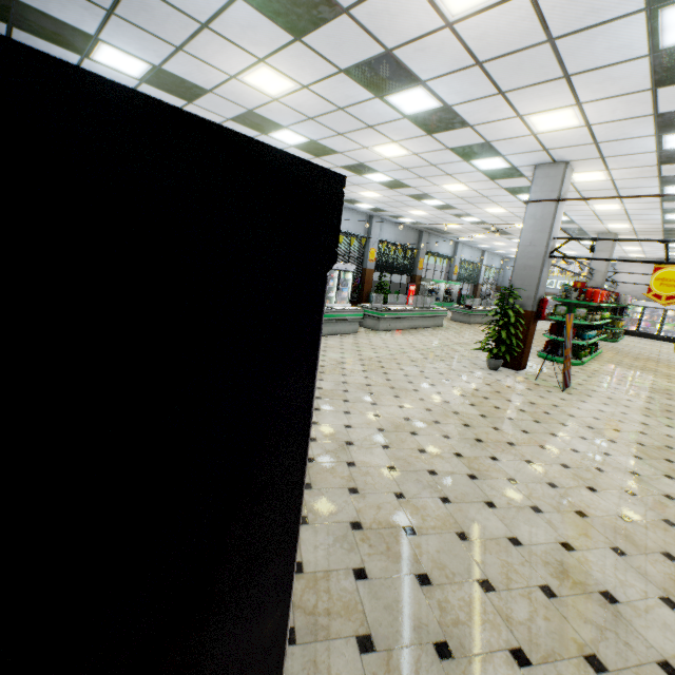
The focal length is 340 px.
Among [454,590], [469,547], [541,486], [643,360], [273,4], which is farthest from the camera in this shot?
[643,360]

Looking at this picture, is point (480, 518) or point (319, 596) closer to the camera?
point (319, 596)

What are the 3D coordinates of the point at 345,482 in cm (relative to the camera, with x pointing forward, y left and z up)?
(330, -8, -142)

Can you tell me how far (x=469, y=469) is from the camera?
3.79 m

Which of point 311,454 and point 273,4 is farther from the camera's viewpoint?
point 273,4

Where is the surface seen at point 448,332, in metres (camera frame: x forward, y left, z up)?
(13.85, -4.57, 0.19)

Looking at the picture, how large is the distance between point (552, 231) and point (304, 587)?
8.89 metres

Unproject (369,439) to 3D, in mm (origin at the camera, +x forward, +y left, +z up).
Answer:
(4215, -402, -1271)

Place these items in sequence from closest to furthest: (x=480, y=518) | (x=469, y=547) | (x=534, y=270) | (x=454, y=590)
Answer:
1. (x=454, y=590)
2. (x=469, y=547)
3. (x=480, y=518)
4. (x=534, y=270)

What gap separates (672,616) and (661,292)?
274 inches

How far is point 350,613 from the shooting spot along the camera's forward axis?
2.05 metres

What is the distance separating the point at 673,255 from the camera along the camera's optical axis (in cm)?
1939

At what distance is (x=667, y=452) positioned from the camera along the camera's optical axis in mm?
4855

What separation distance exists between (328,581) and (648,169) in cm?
1032

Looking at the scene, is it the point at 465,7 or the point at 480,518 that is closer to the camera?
the point at 480,518

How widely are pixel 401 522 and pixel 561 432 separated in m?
3.65

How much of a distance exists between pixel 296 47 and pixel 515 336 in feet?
25.0

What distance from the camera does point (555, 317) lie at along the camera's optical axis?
10461 millimetres

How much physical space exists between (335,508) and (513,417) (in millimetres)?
3887

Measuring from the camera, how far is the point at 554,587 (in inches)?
94.3

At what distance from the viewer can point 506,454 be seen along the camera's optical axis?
14.0 feet

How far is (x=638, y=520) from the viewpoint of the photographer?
10.7ft

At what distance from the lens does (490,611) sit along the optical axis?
2168 mm
